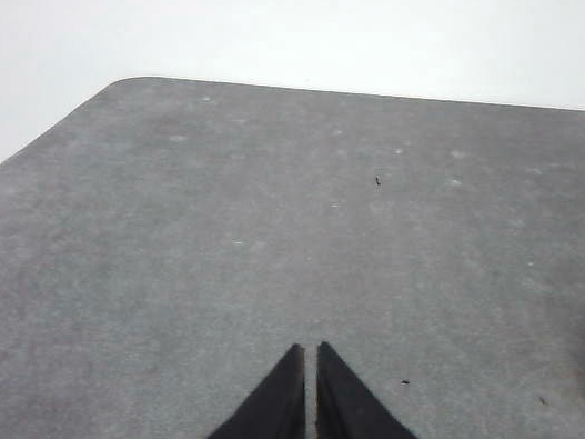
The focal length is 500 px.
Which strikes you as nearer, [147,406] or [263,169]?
[147,406]

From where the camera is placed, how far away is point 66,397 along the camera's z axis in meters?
0.255

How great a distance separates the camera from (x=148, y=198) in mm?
430

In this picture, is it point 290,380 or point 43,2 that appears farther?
point 43,2

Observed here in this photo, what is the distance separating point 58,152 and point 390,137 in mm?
347

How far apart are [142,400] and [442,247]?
0.798ft

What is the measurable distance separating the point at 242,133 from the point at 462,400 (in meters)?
0.386

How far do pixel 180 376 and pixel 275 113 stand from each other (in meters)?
0.417

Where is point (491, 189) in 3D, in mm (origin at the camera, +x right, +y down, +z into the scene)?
(189, -29, 476)

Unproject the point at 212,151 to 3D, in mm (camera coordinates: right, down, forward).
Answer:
(-81, -69, 518)

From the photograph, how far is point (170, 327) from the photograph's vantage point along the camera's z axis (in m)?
0.300

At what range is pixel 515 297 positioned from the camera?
1.108 ft

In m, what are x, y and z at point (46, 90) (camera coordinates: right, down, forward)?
(-0.343, -0.179, 0.728)

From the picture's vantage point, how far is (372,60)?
0.684 metres

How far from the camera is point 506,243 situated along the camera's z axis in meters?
0.395

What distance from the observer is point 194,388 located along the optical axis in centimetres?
26.2

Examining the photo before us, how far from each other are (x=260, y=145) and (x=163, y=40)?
0.256 metres

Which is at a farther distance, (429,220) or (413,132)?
(413,132)

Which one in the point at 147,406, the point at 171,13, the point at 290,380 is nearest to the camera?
the point at 290,380

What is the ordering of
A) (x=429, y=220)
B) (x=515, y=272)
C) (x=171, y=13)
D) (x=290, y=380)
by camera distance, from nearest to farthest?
(x=290, y=380), (x=515, y=272), (x=429, y=220), (x=171, y=13)

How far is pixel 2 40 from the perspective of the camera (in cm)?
69.6

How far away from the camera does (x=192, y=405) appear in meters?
0.253

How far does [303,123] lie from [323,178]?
143 millimetres
